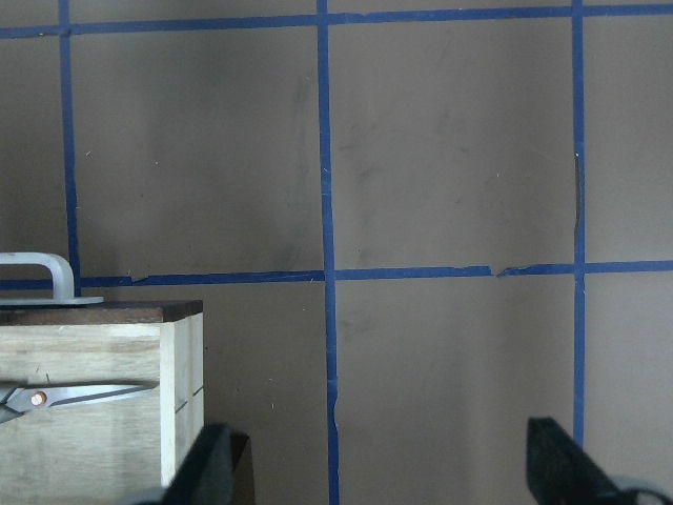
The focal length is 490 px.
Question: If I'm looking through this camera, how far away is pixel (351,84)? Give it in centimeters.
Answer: approx. 45.2 cm

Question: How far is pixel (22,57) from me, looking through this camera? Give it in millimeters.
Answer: approx. 446 mm

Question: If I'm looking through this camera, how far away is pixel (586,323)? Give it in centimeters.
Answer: approx. 46.4 cm

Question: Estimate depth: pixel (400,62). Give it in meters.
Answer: approx. 0.451 m

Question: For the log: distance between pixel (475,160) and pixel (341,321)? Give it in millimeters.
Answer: approx. 197 mm

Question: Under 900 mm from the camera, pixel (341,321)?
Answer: yes

